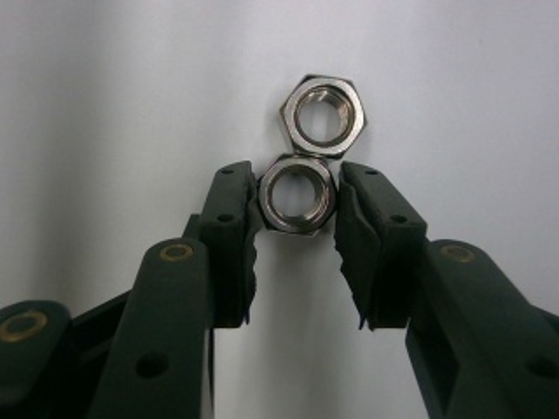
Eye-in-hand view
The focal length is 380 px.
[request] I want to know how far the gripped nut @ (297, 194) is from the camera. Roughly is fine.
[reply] Approximately 11 cm
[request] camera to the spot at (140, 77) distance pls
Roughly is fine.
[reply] Approximately 11 cm
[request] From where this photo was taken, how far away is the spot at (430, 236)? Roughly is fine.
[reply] Approximately 12 cm
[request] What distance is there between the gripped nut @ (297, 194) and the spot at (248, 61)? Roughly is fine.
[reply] Approximately 4 cm
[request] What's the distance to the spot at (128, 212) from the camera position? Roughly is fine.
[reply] Approximately 11 cm
